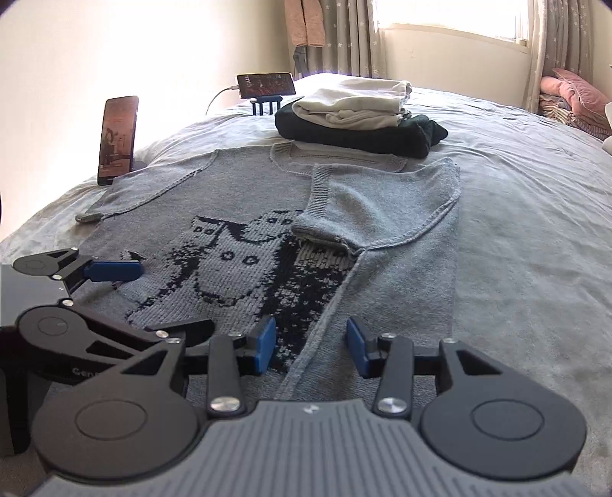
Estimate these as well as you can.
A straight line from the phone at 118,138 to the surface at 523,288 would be 60.4 centimetres long.
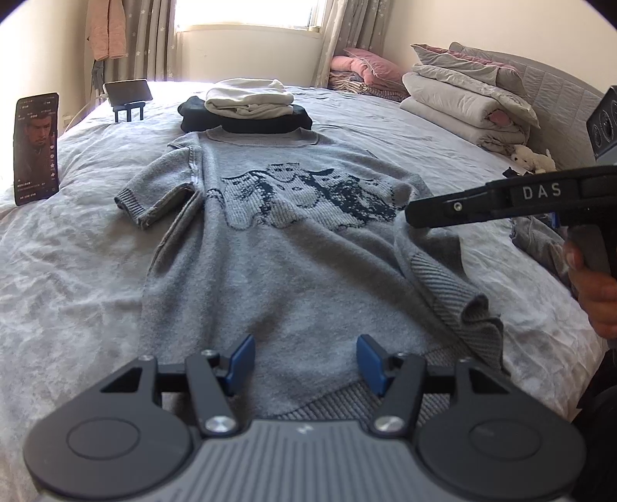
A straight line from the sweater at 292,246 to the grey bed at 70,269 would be 20.1 centimetres long.
